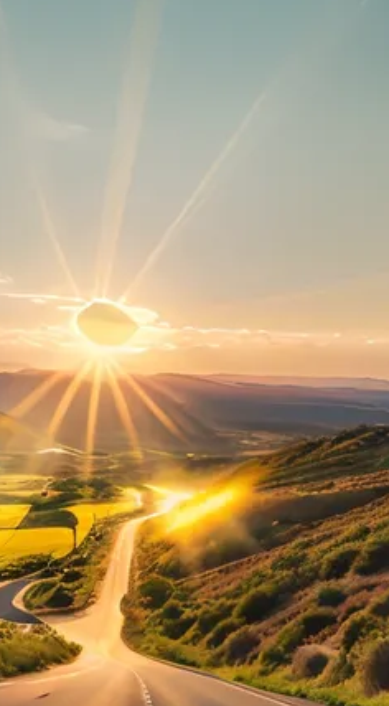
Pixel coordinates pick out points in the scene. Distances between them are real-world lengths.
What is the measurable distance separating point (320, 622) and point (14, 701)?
717 inches

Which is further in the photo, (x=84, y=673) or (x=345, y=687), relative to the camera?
(x=84, y=673)

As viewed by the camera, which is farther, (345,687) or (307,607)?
(307,607)

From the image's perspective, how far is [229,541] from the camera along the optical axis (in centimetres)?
7698

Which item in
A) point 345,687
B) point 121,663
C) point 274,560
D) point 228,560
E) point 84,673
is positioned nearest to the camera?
point 345,687

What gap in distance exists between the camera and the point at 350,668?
25.7 meters

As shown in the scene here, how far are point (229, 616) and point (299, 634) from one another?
647 inches

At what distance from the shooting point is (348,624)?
29154 mm

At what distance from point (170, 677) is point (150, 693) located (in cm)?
941

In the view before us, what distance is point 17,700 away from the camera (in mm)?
19430

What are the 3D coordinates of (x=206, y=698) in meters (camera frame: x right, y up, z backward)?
(0.33, -9.19, -22.94)

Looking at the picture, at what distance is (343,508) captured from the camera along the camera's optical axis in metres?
66.9

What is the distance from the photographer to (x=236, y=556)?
75.2 m

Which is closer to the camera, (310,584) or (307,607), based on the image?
(307,607)

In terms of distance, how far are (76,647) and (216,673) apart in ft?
55.4

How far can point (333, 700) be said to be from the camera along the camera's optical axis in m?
22.0

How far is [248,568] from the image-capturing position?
62458 millimetres

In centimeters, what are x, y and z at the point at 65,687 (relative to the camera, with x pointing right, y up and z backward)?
(-373, -965, -2497)

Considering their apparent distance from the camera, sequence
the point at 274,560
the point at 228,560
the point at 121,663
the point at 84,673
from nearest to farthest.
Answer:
the point at 84,673 < the point at 121,663 < the point at 274,560 < the point at 228,560

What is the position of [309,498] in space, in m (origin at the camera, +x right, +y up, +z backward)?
(9.38, -12.09, -71.91)

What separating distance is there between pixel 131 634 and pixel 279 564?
20656mm

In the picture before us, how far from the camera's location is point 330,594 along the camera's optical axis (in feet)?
120

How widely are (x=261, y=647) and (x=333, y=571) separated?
19.5 ft
